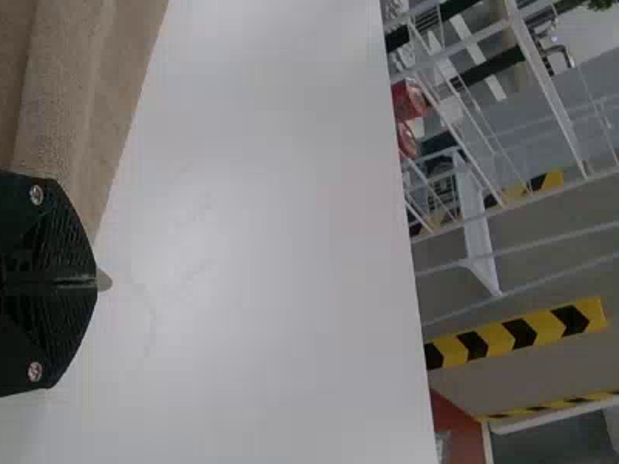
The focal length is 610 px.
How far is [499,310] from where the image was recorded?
2.382 meters

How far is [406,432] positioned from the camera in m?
0.568

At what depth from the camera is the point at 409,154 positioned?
202.8 cm

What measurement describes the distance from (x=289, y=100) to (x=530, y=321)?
6.357 ft

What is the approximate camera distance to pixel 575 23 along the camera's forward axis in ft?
30.084

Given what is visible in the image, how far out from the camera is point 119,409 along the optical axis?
0.316 metres

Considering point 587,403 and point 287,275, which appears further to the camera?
point 587,403

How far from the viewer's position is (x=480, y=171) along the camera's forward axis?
1960mm

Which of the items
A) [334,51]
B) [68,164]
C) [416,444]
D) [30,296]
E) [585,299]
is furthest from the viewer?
[585,299]

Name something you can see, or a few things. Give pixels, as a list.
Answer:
- towel (77, 51)

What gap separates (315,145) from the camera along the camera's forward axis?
2.060 feet

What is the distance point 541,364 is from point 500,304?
342 mm

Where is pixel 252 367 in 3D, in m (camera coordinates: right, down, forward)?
(-0.040, 0.095, 0.420)

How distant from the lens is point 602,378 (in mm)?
2575

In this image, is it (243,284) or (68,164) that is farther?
(243,284)

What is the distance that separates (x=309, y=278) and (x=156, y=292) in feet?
0.585

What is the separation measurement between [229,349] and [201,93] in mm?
211

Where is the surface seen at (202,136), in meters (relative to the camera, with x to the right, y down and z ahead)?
(-0.082, -0.073, 0.472)
